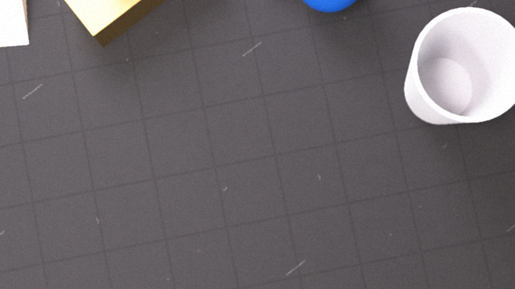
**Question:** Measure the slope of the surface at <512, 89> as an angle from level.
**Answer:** 80 degrees

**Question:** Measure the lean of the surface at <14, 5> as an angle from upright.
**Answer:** 70 degrees

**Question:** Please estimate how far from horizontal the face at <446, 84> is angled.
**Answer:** 0 degrees

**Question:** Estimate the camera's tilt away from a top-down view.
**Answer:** 8 degrees

